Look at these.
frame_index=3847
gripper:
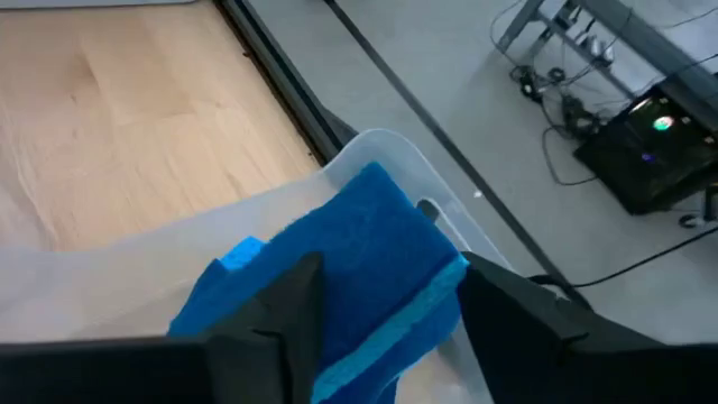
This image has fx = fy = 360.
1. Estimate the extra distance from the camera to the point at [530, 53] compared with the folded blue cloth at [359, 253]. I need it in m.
About 2.40m.
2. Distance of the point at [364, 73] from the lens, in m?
About 1.77m.
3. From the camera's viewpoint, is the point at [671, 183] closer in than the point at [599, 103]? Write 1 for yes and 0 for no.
1
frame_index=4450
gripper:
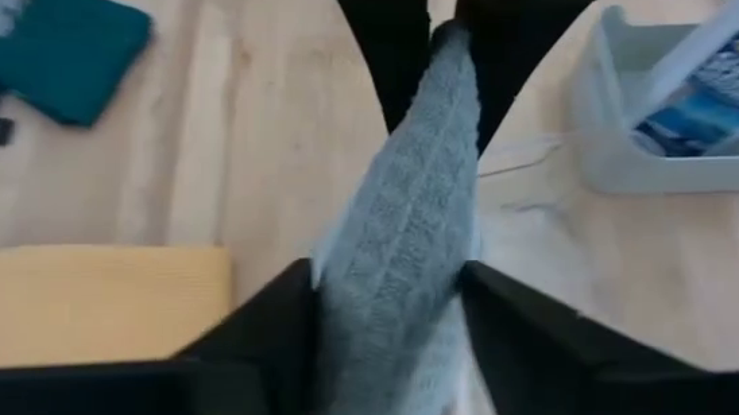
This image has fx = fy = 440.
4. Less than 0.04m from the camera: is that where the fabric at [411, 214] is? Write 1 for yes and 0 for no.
0
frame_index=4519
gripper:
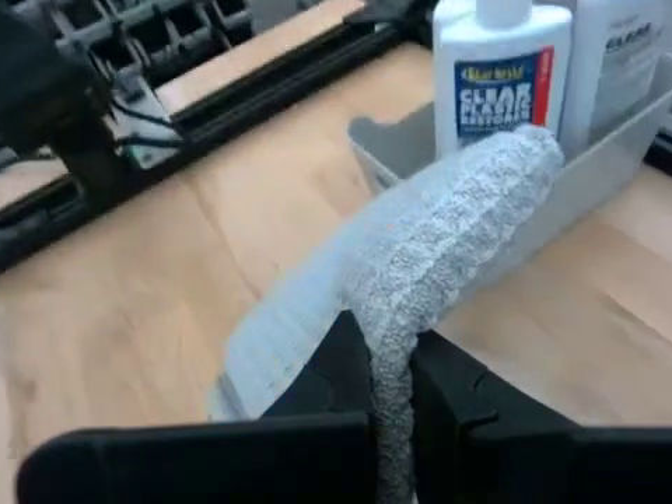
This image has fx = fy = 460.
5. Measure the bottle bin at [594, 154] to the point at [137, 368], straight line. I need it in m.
About 0.34m.
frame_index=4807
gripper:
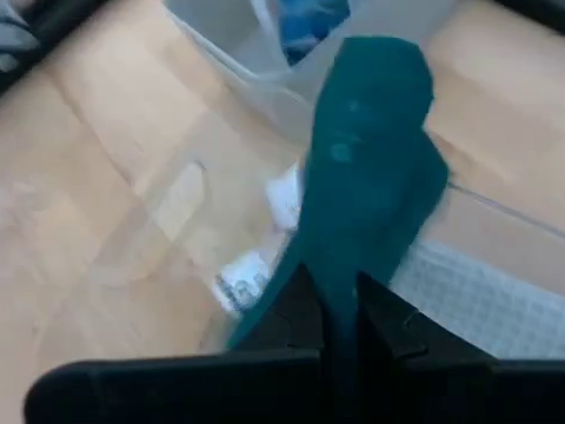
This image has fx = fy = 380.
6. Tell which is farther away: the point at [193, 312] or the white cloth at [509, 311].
The point at [193, 312].
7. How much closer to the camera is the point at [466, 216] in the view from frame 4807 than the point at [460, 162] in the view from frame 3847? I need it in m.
1.40m.
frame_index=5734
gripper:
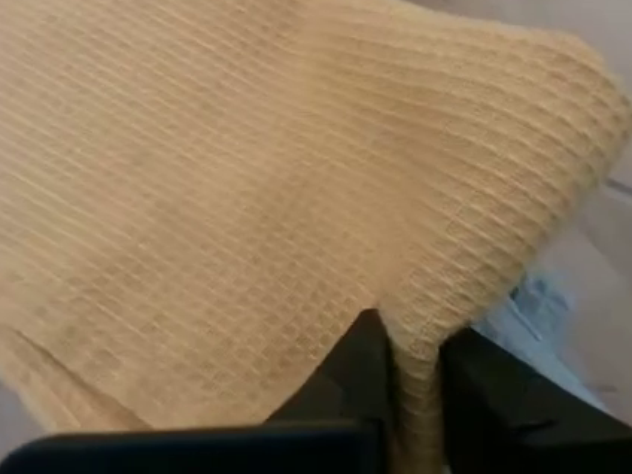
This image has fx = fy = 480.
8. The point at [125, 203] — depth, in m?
About 0.15m.
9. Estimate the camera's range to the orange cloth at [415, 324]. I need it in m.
About 0.09m.
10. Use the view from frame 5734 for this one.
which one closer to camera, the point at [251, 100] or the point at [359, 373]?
The point at [359, 373].
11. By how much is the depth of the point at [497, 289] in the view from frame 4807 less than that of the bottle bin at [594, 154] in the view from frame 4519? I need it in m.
0.05m.
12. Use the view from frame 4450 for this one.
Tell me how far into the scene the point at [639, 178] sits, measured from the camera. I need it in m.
About 0.34m.
